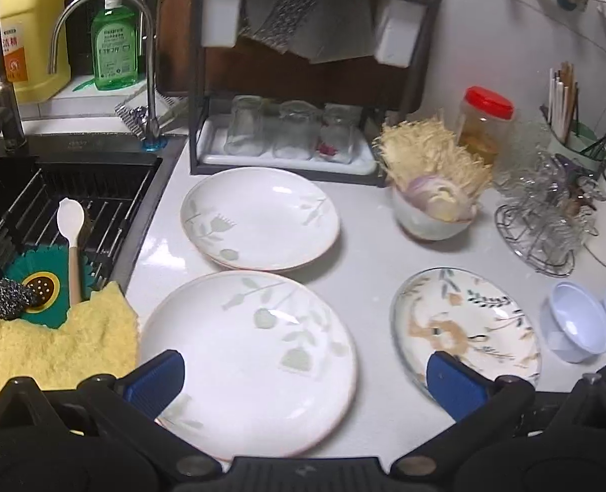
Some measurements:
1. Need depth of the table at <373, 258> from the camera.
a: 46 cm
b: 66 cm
a: 46 cm
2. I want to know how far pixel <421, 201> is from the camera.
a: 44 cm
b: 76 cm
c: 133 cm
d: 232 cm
a: 44 cm
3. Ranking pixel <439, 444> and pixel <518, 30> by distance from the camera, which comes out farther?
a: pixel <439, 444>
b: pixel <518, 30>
b: pixel <518, 30>
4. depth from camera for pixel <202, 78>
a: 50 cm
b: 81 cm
a: 50 cm
